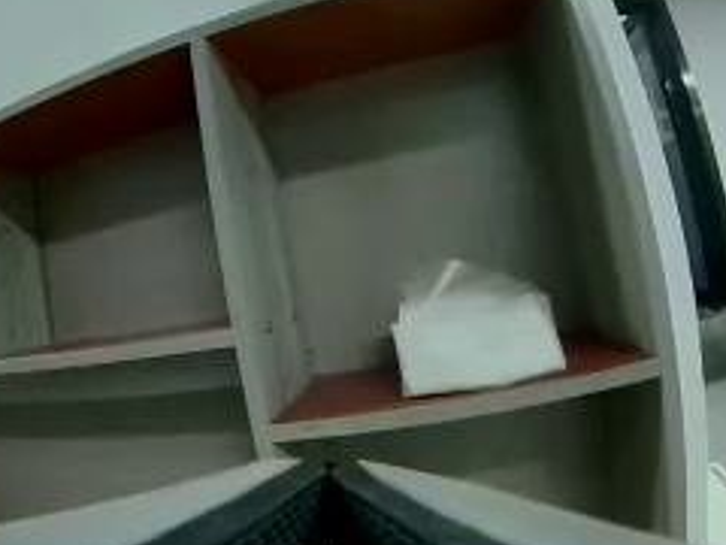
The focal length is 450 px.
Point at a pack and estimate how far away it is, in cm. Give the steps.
Position in the image: (476, 328)
Edge pixels: (391, 337), (552, 310)
Apparent size = sqrt((552 - 391)^2 + (337 - 310)^2) = 163 px
Actual size: about 10.2 cm
Depth = focal length * actual size / apparent size = 450 * 10.2 / 163 = 28.2 cm
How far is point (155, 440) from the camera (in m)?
0.44
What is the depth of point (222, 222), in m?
0.29
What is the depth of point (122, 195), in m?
0.46
